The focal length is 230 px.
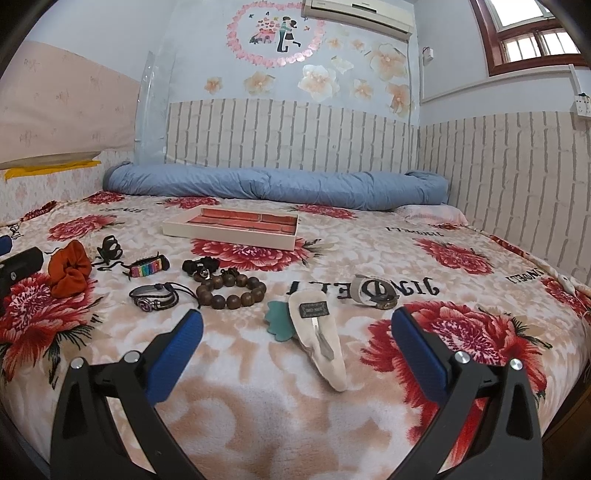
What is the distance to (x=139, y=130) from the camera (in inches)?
47.60

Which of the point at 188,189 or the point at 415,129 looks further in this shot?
the point at 415,129

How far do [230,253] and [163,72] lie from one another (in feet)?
5.474

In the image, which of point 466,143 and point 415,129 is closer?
point 466,143

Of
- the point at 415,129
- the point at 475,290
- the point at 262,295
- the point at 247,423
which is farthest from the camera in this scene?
the point at 415,129

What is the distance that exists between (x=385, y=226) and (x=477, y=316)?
60.1cm

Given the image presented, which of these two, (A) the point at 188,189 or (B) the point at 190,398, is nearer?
(B) the point at 190,398

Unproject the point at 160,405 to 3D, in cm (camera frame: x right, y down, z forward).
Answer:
(-10.6, 12.8, 11.8)

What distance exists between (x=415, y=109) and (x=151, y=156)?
78.76 inches

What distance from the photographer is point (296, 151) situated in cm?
143.1

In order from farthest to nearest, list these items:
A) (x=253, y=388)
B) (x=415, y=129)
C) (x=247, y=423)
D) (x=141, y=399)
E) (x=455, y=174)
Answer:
1. (x=415, y=129)
2. (x=455, y=174)
3. (x=253, y=388)
4. (x=247, y=423)
5. (x=141, y=399)

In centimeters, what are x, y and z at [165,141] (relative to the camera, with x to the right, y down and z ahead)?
(-93.4, -71.8, 131.6)

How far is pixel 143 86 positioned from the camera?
1.072 m

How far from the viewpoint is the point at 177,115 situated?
4.145 feet

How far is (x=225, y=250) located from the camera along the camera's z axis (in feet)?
1.539

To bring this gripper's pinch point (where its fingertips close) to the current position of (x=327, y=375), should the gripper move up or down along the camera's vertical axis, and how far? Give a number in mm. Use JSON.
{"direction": "down", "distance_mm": 79}

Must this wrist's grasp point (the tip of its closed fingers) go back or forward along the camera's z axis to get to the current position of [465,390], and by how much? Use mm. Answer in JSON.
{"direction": "back", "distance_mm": 85}

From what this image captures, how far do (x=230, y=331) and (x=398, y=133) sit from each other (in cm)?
170.2

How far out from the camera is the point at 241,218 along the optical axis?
0.711m

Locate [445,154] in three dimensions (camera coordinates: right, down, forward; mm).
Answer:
(940, -554, 1137)

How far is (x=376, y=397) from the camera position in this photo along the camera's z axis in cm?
15.4

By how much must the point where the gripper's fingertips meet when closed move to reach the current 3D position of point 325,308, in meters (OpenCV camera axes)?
(0.031, 0.036, 0.113)

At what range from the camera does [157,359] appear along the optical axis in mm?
64

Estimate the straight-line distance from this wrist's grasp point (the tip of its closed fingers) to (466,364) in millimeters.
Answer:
95

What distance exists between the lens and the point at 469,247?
2.254 ft

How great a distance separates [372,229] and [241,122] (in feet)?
3.743

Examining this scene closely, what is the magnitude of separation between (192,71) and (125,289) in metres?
1.649
